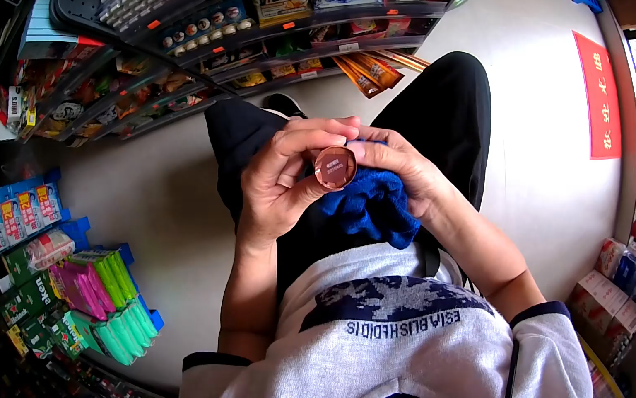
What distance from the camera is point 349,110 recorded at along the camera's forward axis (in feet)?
2.979

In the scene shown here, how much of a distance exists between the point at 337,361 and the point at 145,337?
57.46 inches

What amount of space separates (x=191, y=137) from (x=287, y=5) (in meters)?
0.818

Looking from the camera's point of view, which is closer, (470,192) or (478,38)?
(470,192)

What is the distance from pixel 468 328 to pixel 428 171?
0.474ft

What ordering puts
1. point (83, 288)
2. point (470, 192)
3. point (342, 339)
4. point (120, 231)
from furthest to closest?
point (120, 231) → point (83, 288) → point (470, 192) → point (342, 339)

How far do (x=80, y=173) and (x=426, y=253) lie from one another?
1.792 metres

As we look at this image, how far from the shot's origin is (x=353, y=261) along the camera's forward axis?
29.9 centimetres

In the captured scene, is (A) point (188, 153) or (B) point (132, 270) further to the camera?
(B) point (132, 270)

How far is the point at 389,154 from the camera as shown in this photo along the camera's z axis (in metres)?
0.210

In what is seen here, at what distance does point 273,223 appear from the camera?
214 mm

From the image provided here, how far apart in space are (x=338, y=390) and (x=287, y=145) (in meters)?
0.182

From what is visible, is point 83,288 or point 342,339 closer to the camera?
point 342,339

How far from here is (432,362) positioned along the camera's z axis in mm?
149

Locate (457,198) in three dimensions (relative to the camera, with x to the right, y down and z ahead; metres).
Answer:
(0.145, 0.000, 0.239)

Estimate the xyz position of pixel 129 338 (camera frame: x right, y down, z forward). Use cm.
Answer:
(-98.3, 73.6, 91.0)

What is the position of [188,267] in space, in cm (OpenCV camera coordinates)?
(-65.7, 35.1, 114.9)

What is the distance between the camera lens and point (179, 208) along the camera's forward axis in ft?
3.583

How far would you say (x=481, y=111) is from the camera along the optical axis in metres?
0.343

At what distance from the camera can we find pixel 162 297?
1.185 metres

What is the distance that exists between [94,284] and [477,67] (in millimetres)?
1600

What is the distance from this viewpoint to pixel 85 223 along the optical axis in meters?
1.100

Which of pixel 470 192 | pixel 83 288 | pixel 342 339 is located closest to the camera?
pixel 342 339
